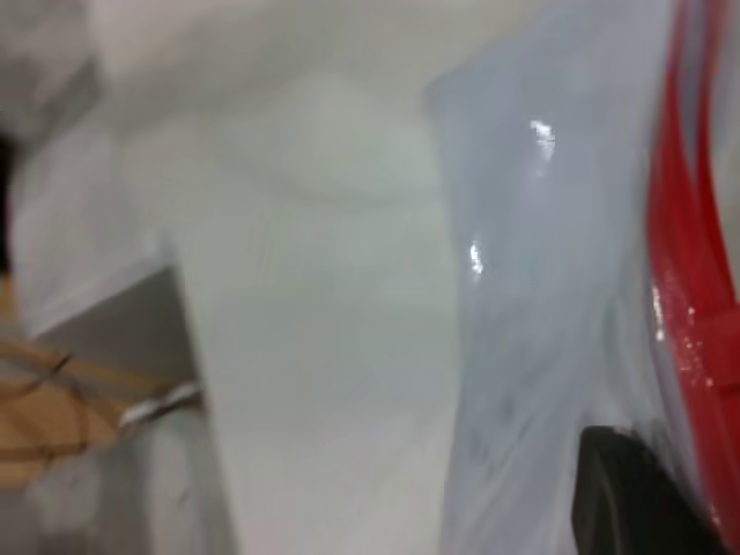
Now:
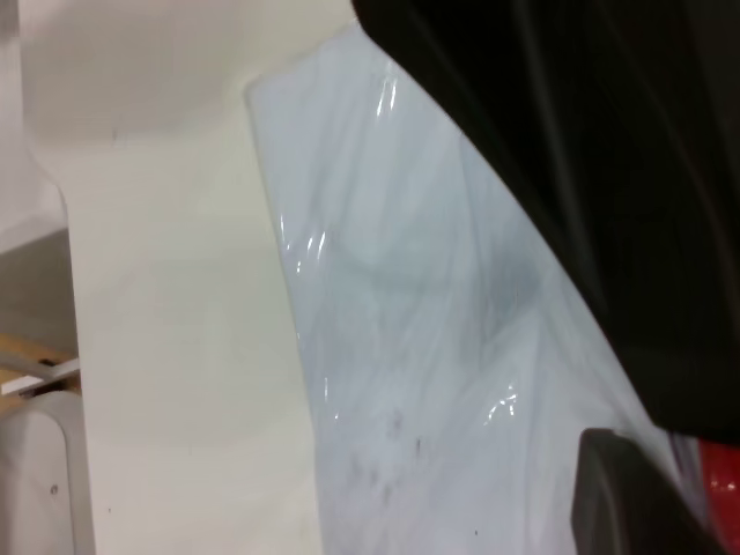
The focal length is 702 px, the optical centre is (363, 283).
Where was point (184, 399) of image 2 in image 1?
[294, 390]
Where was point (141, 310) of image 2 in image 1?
[249, 318]
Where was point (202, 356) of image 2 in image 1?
[306, 352]
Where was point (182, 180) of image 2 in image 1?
[271, 203]
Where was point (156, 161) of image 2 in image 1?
[248, 188]
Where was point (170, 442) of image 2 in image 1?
[286, 428]
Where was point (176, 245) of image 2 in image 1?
[272, 259]
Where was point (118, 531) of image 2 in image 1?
[251, 508]
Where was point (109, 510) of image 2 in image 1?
[241, 491]
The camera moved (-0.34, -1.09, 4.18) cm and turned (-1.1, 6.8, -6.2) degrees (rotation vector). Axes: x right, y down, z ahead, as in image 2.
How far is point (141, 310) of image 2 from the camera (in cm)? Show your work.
Match in image 1: (249, 318)
Lens distortion: small
With the camera's turn undone = (249, 318) rotated by (1.1, -6.8, 6.2) degrees = (159, 288)
Shift in y = 288 - 310 = -22 px
Pixels from centre = 288 - 283 = 5 px
Depth = (focal length * move down - pixels from centre * move ahead) / shift = (702 * (-1.09) - 5 * 4.18) / (-22) = (-765.18 - 20.9) / (-22) = -786.08 / (-22) = 35.7 cm
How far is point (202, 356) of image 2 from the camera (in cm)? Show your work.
Match in image 1: (306, 352)
Lens distortion: small
With the camera's turn undone = (306, 352) rotated by (1.1, -6.8, 6.2) degrees = (215, 328)
Shift in y = 328 - 356 = -28 px
Pixels from centre = 328 - 283 = 45 px
Depth = (focal length * move down - pixels from centre * move ahead) / shift = (702 * (-1.09) - 45 * 4.18) / (-28) = (-765.18 - 188.1) / (-28) = -953.28 / (-28) = 34.0 cm
